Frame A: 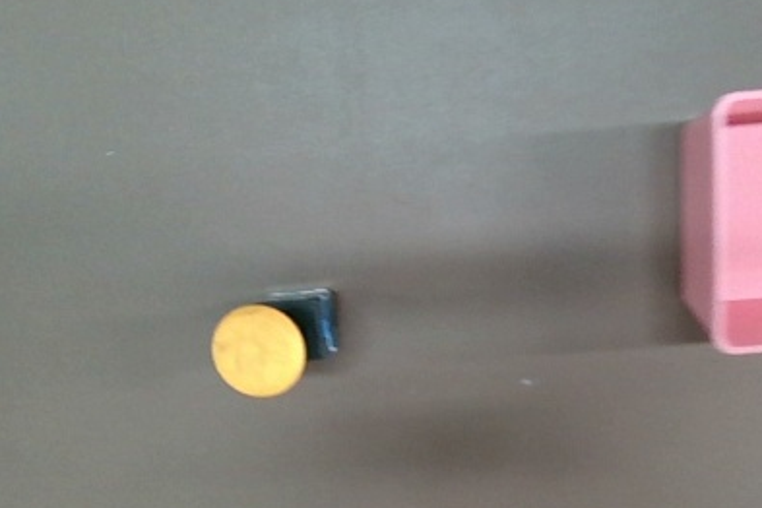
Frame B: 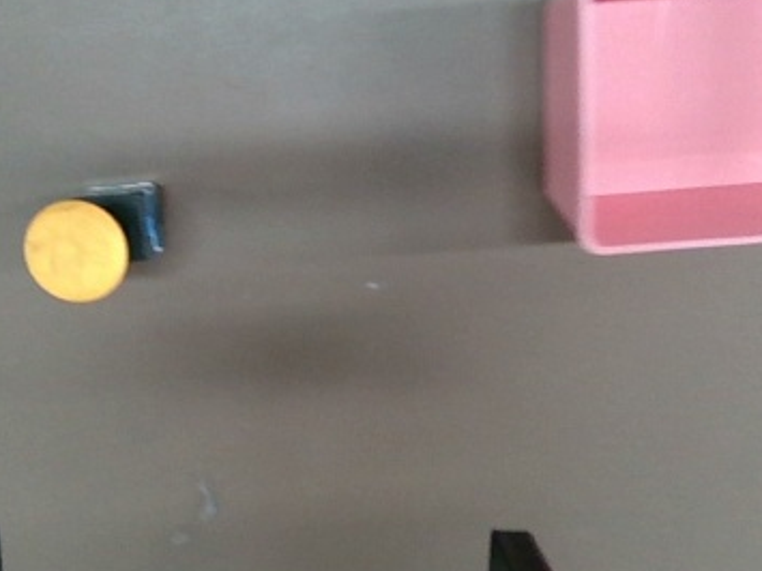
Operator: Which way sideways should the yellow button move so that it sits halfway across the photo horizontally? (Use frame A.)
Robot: right
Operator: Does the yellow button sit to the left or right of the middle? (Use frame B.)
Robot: left
